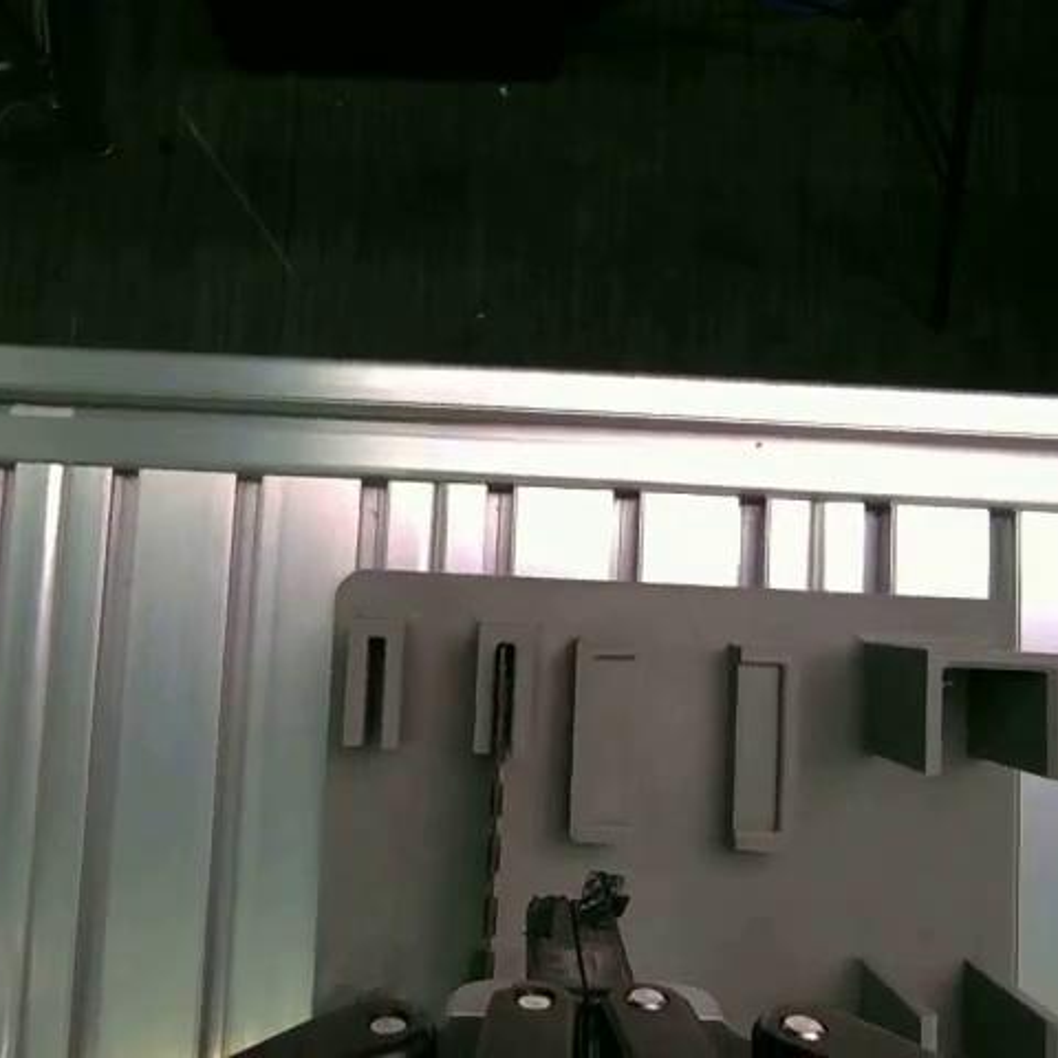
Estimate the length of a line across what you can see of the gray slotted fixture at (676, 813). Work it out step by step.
Real size ≈ 20.9 cm
Opposite edges: (327, 796), (1016, 830)
Size in the image = √((1016 − 327)² + (830 − 796)²) = 690 px
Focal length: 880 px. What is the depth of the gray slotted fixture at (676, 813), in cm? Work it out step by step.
Distance = focal length × real size ÷ size in the image = 880 × 20.9 ÷ 690 = 26.7 cm
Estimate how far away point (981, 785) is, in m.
0.263
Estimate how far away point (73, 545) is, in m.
0.269
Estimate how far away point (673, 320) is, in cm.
105.1
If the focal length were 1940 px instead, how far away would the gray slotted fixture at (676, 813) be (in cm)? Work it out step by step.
Distance = focal length × real size ÷ size in the image = 1940 × 20.9 ÷ 690 = 58.8 cm
